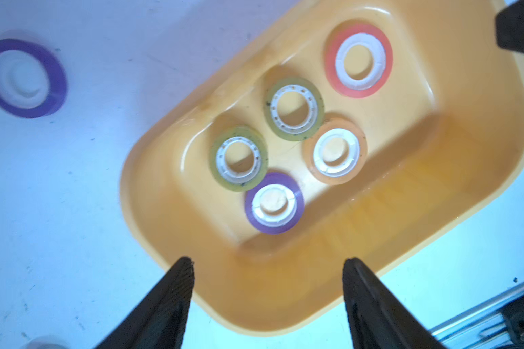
**How far forward along the tool axis does the storage box at pixel [380, 223] sit relative to the gripper's fingertips, in millimeters?**
69 millimeters

**Would the gripper have to move left or right to meet the storage box at pixel [380, 223]?**
right

